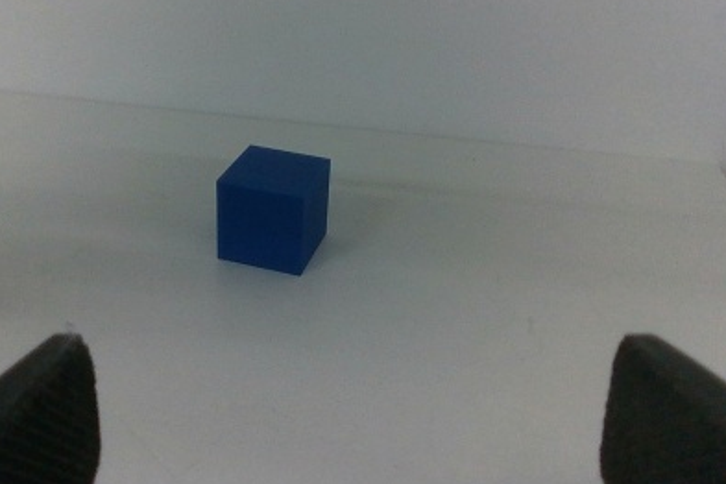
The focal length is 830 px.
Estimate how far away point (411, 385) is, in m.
0.384
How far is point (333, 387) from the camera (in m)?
0.381
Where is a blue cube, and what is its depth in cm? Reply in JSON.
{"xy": [272, 209], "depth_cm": 44.7}
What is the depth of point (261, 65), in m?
0.636
